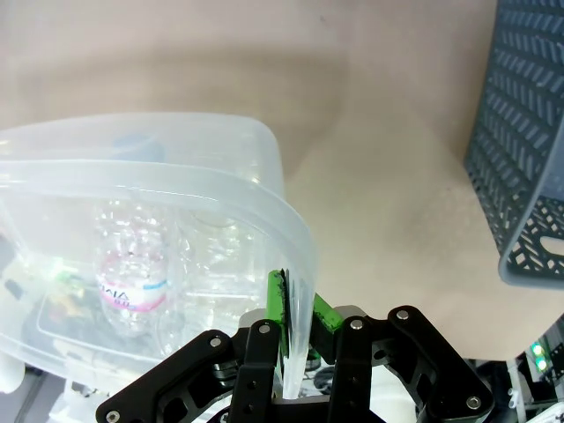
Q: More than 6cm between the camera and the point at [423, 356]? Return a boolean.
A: true
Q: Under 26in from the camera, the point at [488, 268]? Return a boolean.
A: true
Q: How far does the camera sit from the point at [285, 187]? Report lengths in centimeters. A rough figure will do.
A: 30cm
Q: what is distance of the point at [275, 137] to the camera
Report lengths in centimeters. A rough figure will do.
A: 27cm
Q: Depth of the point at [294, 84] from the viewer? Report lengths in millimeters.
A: 242mm
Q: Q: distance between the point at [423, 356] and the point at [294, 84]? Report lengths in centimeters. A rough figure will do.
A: 22cm
